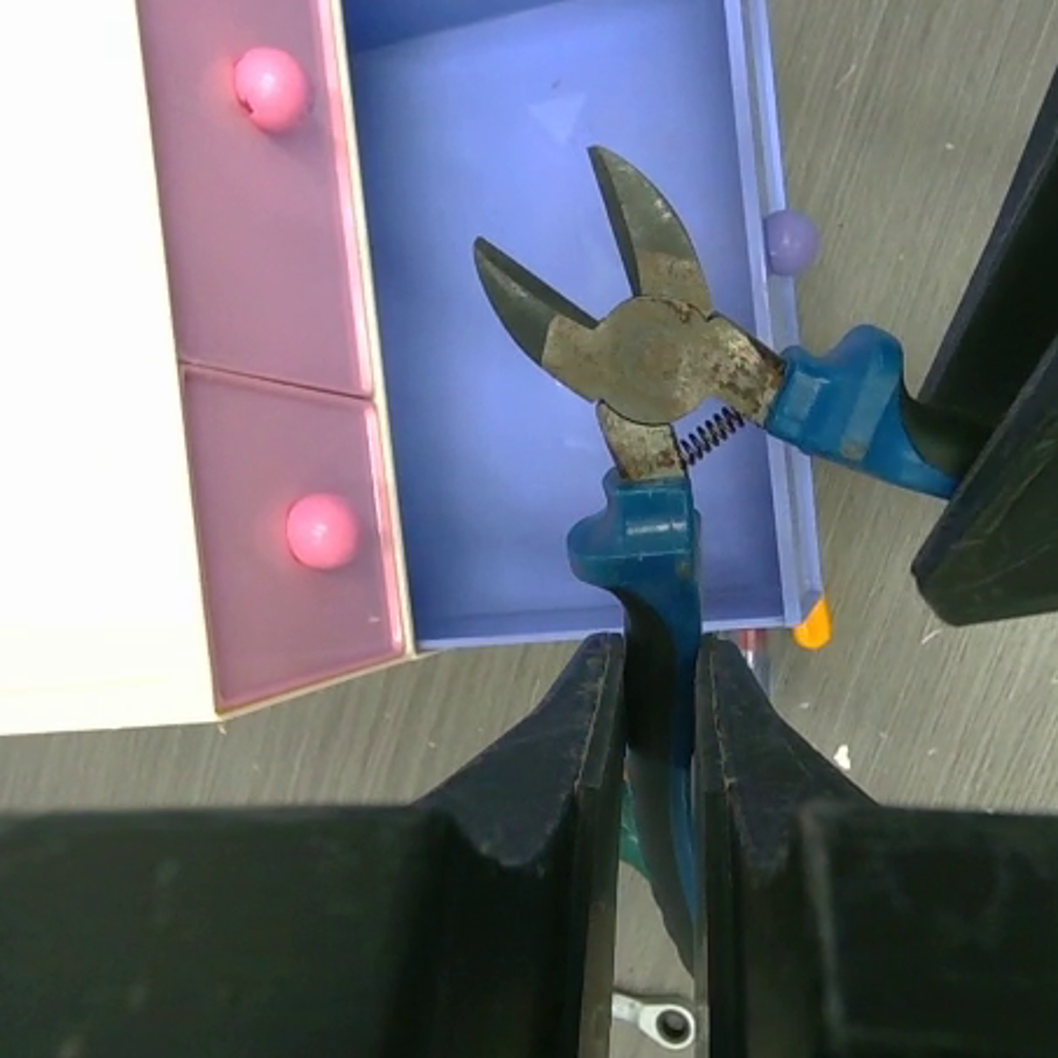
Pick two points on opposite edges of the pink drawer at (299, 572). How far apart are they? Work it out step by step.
Physical size ≈ 7.3 cm
Edges: (279, 386), (311, 683)
Size in pixels = √((311 - 279)² + (683 - 386)²) = 299 px
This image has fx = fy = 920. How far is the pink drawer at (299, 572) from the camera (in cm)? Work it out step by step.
Depth = focal length · physical size / size in pixels = 920 · 7.3 / 299 = 22.5 cm
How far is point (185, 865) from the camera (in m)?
0.033
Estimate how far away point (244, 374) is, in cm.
21.2
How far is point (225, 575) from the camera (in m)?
0.199
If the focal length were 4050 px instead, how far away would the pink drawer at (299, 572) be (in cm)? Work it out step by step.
Depth = focal length · physical size / size in pixels = 4050 · 7.3 / 299 = 98.9 cm
